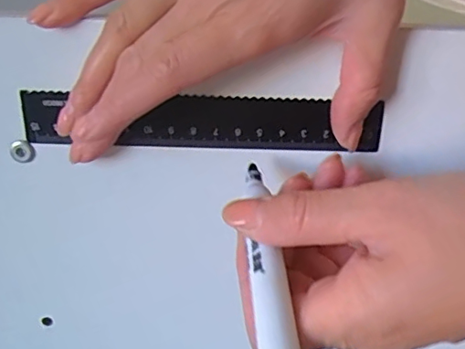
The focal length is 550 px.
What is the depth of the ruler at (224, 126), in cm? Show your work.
Opposite edges: (22, 117), (382, 126)
Actual span ≈ 16.1 cm
Span in pixels = sqrt((382 - 22)^2 + (126 - 117)^2) = 360 px
Distance = focal length * actual span / span in pixels = 550 * 16.1 / 360 = 24.6 cm
